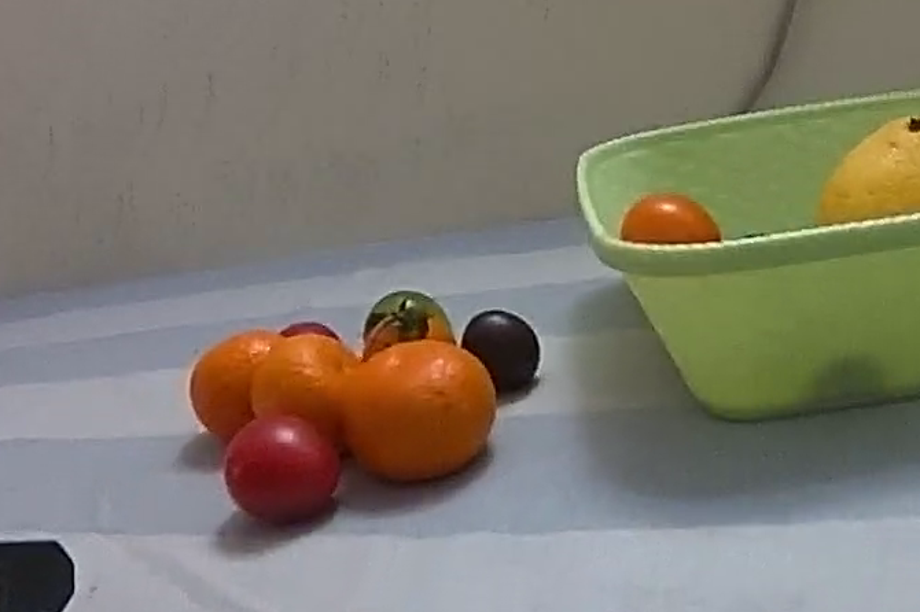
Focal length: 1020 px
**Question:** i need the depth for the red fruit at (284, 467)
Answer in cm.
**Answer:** It's 26.0 cm away.

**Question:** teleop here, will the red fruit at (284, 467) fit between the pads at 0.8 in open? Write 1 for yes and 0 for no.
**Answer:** 0

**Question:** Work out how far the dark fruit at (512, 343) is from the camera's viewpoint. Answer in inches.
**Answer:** About 12.1 in from the camera.

